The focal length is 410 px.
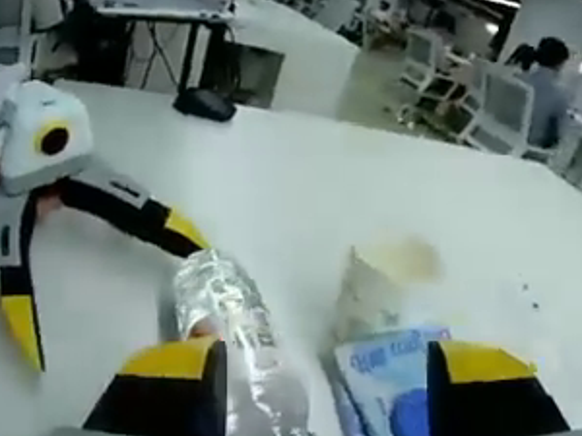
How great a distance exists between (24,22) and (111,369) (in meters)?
1.73

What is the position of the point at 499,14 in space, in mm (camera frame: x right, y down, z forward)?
(2670, -2547, 4308)

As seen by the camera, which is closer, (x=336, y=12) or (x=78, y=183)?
(x=78, y=183)

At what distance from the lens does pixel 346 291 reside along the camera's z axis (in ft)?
1.00

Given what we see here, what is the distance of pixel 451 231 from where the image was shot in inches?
20.69

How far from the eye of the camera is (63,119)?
23.8cm

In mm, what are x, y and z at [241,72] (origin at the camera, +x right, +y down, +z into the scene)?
(-302, -857, 2331)

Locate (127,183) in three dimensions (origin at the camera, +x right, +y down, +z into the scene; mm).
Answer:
(-131, -25, 310)

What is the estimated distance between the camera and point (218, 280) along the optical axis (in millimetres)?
262

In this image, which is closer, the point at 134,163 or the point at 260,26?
the point at 134,163

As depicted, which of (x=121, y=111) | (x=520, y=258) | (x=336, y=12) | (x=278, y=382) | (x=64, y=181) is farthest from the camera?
(x=336, y=12)

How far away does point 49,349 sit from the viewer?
23.2cm

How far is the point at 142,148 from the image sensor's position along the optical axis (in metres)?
0.49

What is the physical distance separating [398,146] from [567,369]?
543 millimetres

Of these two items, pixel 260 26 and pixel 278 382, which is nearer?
pixel 278 382

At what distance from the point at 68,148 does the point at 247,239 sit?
196 mm

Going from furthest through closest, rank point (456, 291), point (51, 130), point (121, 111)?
1. point (121, 111)
2. point (456, 291)
3. point (51, 130)

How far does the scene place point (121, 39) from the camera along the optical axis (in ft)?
6.32

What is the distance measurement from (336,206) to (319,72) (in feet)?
5.91

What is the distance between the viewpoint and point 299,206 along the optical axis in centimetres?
48.4

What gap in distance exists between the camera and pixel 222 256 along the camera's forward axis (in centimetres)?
28.8

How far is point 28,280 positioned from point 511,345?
1.334 feet

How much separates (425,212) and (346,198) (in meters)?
0.12
